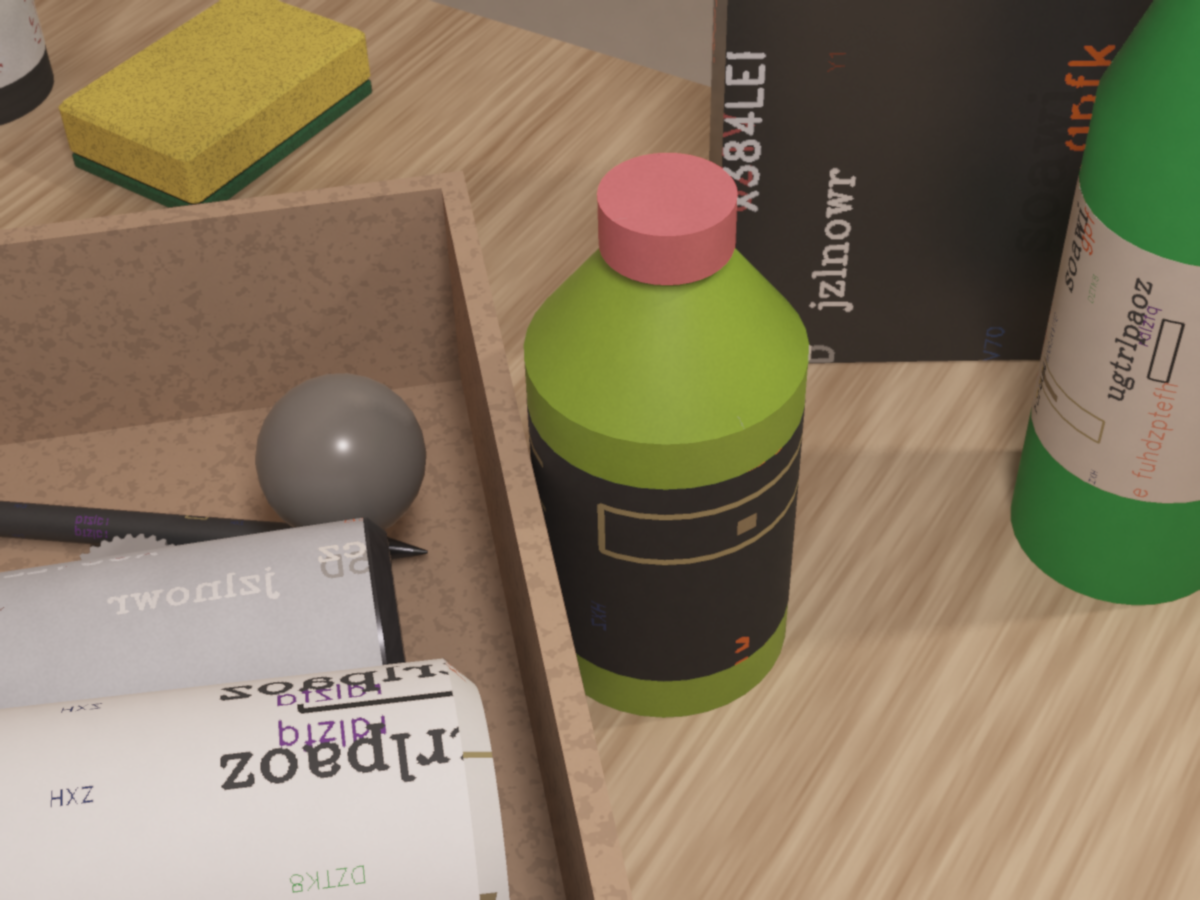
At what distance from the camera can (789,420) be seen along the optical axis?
0.397 metres

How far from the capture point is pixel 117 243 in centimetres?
48.2

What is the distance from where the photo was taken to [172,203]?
0.606 metres

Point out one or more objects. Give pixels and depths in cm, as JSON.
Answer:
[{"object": "bottle", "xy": [668, 444], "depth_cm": 38.1}]

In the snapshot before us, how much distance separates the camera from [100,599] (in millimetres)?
391

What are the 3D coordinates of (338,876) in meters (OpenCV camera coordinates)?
(-0.048, 0.078, 0.319)

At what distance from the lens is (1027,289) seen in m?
0.525

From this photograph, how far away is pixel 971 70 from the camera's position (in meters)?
0.472

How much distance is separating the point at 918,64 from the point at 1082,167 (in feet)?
0.236

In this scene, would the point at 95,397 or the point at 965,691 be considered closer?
the point at 965,691

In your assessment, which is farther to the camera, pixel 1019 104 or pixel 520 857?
pixel 1019 104

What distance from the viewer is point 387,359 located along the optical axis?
528 mm

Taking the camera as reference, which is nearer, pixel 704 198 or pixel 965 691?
pixel 704 198

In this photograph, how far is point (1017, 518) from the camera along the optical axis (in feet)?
1.602

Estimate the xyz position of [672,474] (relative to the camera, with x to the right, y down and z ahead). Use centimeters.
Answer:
(1.6, 0.5, 38.8)

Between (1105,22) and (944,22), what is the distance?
4.2 centimetres

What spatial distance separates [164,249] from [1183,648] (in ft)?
0.971

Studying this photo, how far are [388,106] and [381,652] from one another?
1.046ft
